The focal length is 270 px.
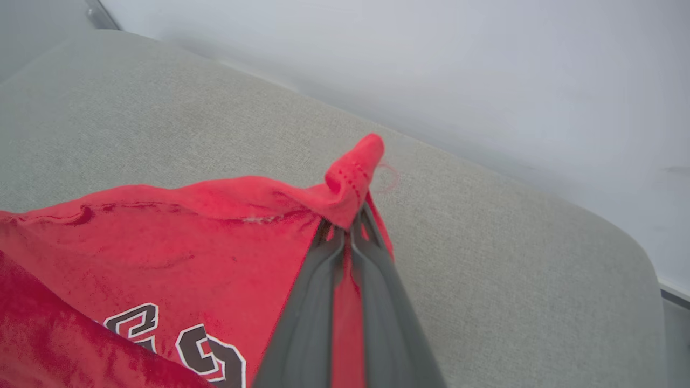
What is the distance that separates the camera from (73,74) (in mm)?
437

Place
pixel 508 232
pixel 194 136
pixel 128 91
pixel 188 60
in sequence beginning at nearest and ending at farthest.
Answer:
pixel 508 232
pixel 194 136
pixel 128 91
pixel 188 60

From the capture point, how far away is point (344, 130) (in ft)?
1.329

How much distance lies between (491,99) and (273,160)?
14.68 inches

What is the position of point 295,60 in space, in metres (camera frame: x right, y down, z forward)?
(-0.105, -0.284, 0.570)

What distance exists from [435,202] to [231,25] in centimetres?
57.9

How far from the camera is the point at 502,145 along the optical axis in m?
0.501

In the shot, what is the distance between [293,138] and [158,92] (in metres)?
0.240

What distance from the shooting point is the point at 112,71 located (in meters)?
0.443

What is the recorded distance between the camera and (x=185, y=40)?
0.695m

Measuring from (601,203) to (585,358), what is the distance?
36.5 centimetres

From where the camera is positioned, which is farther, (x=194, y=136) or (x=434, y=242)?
(x=194, y=136)

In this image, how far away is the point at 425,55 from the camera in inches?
17.12

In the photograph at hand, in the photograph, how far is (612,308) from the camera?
299 millimetres

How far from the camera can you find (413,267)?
30.2 centimetres

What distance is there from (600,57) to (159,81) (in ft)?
2.138

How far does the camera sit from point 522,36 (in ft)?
1.154

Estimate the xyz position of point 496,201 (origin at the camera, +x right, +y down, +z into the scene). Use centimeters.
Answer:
(21.0, 1.3, 36.0)

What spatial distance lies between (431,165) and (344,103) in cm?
29.8

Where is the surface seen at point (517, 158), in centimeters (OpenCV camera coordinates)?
(33.7, -6.5, 50.7)

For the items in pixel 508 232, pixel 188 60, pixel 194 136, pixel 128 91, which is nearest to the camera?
pixel 508 232

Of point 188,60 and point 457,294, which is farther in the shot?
point 188,60

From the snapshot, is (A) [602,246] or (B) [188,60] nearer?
(A) [602,246]
